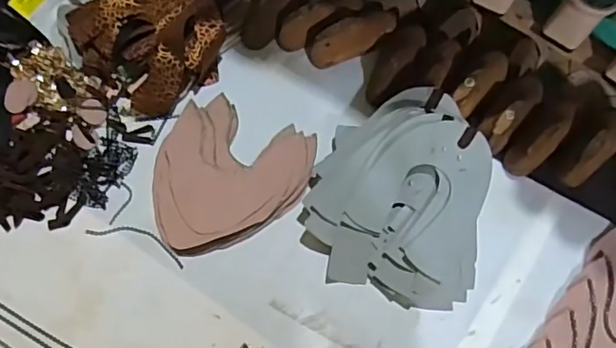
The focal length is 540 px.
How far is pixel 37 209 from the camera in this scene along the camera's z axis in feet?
2.137

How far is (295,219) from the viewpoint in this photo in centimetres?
67.4

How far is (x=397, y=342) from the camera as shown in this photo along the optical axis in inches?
24.68

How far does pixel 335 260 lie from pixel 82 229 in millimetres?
321

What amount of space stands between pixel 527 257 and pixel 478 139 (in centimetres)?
16.8

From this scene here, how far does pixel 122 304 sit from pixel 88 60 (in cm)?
33.5

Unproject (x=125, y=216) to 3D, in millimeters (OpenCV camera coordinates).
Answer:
(-233, 55, 664)

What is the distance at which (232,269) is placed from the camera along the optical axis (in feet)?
2.099

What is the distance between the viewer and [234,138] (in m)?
0.717

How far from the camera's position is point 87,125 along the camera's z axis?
707 mm

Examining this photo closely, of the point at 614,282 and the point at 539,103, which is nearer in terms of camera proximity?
the point at 614,282

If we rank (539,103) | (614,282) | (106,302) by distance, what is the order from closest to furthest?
(106,302)
(614,282)
(539,103)

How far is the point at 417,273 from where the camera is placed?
62.6cm

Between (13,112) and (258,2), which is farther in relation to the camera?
(258,2)

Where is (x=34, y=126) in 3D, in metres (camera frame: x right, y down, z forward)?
(-0.369, -0.065, 0.695)

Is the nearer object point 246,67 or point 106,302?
point 106,302

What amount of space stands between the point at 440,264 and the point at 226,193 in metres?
0.272

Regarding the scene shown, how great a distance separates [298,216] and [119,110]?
28.7 centimetres

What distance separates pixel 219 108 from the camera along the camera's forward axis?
0.725 meters

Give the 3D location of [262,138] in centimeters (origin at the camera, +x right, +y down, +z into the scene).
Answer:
(-6.1, -4.6, 72.2)

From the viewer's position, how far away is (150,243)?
0.648 m

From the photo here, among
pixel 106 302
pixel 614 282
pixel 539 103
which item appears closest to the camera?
pixel 106 302

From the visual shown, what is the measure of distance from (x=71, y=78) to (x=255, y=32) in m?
0.264
